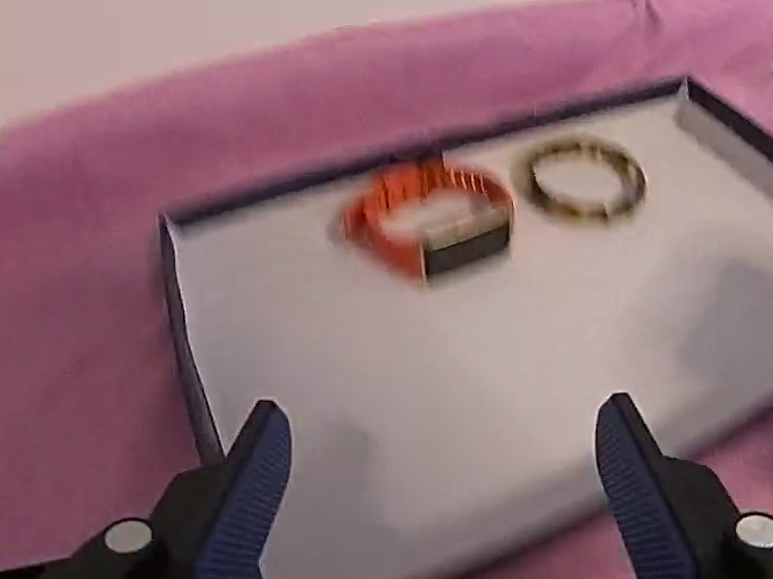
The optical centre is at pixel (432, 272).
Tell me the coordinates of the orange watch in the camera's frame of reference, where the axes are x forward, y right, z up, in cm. (26.3, 1.6, 0.5)
